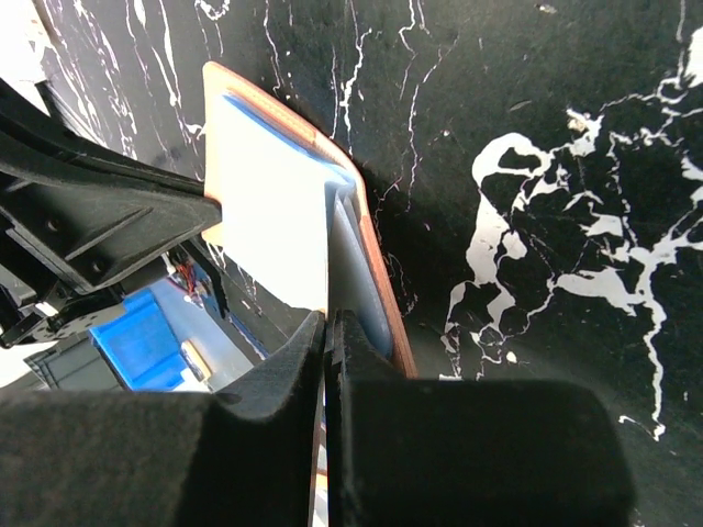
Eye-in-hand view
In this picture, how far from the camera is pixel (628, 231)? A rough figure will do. I'd estimate 9 centimeters.
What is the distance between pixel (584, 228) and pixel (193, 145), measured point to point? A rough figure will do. The distance is about 23 centimeters.
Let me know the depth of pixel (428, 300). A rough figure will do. The camera is 16 centimeters from pixel (428, 300).
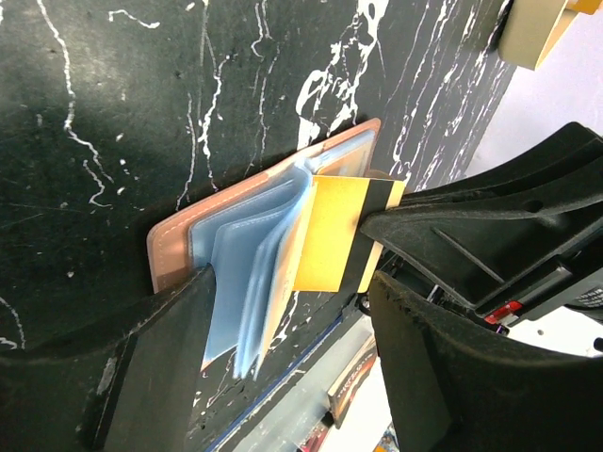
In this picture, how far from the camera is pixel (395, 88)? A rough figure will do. I'd estimate 23 centimeters.
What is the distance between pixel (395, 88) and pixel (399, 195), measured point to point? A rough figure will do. The distance is about 8 centimeters.
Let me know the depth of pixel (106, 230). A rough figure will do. The camera is 11 centimeters from pixel (106, 230).
